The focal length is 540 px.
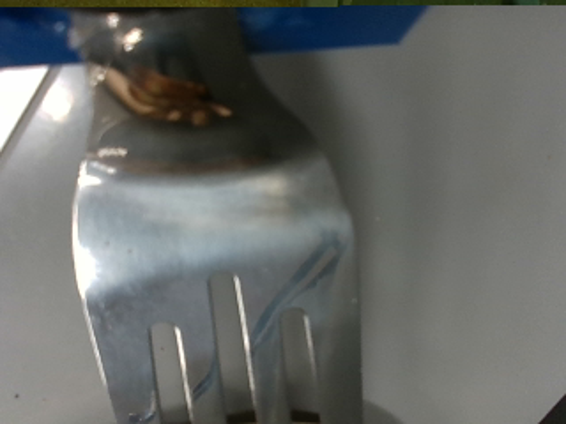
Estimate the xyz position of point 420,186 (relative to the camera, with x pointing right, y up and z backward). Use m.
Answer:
(0.031, 0.006, -0.130)

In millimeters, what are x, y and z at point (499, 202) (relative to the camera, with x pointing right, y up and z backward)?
(53, 2, -138)

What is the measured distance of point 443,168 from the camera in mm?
130

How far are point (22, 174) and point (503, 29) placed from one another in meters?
0.106

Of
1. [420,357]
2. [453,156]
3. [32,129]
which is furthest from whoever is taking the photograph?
[420,357]

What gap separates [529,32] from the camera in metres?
0.122

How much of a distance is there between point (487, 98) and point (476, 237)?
0.119ft

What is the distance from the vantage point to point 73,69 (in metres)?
0.104

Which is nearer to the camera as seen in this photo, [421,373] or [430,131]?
[430,131]

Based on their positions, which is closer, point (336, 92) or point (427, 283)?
point (336, 92)

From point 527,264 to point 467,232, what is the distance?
0.077 ft

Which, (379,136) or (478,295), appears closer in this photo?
(379,136)

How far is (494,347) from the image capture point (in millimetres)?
158

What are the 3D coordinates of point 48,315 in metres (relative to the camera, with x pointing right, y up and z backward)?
(-0.054, -0.024, -0.121)

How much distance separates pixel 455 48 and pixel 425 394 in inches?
3.85

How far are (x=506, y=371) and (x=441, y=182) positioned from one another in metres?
0.071

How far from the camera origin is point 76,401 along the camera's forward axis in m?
0.131

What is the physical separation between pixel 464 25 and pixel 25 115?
0.092 m

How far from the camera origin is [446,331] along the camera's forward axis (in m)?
0.151

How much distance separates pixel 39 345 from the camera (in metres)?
0.123

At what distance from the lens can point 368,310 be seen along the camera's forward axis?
0.464 feet

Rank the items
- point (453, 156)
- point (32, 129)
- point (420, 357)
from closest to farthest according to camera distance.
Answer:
point (32, 129), point (453, 156), point (420, 357)

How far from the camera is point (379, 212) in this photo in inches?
5.14
